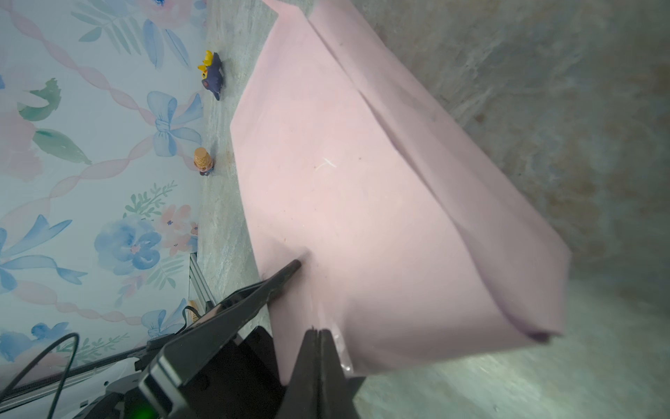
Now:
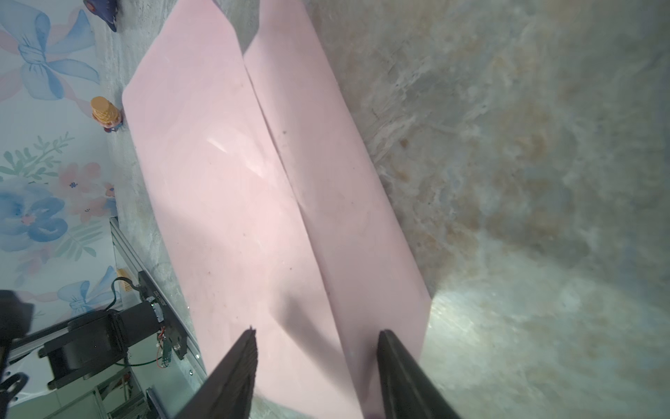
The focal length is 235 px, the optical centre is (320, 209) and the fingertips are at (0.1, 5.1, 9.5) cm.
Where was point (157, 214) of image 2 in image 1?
[249, 216]
